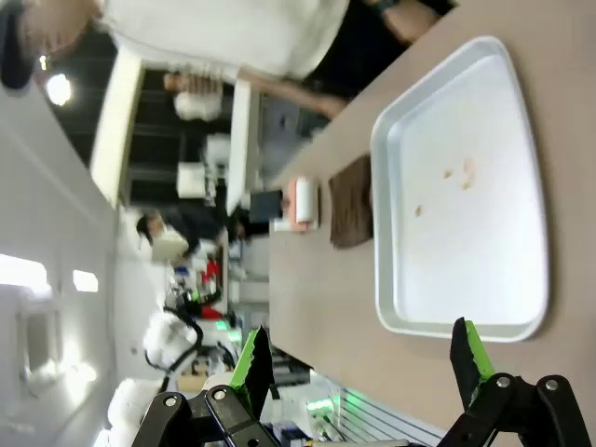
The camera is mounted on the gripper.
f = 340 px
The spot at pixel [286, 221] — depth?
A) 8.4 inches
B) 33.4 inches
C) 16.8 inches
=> B
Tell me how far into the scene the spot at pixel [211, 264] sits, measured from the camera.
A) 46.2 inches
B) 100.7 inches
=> B
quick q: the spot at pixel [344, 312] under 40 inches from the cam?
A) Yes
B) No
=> A
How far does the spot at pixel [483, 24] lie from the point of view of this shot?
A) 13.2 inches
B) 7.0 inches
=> A
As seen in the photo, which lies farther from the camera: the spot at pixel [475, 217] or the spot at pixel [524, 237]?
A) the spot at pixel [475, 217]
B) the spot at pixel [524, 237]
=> A
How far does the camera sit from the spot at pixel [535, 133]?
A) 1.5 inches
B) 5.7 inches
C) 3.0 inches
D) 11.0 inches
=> D
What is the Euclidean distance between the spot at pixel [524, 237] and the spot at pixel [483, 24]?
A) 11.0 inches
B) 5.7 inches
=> A
